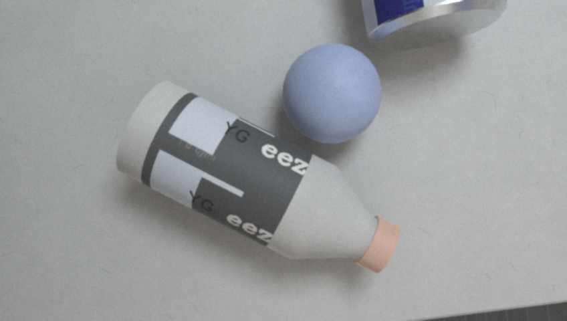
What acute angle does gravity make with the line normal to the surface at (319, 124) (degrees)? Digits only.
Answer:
49
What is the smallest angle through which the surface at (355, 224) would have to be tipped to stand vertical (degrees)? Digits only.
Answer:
57
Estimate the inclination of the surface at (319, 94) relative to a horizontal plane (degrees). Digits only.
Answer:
23
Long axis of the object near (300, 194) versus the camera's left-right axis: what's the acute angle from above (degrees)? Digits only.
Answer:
27
